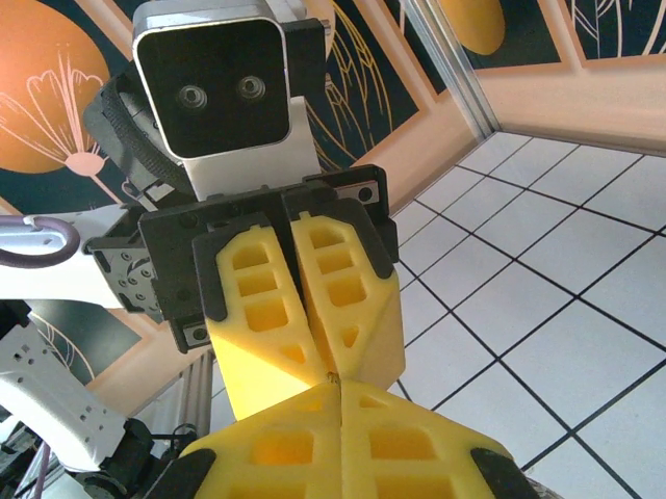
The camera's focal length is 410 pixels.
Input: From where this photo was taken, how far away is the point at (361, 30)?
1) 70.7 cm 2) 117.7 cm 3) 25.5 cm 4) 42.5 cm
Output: 1)
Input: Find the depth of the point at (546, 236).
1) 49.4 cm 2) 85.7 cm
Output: 1)
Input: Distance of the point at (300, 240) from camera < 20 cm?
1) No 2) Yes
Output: 2)
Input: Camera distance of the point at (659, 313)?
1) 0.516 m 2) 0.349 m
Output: 2)
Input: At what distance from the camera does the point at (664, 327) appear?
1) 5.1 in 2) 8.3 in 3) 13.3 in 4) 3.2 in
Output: 3)
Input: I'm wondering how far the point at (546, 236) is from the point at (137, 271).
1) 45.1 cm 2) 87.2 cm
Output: 1)
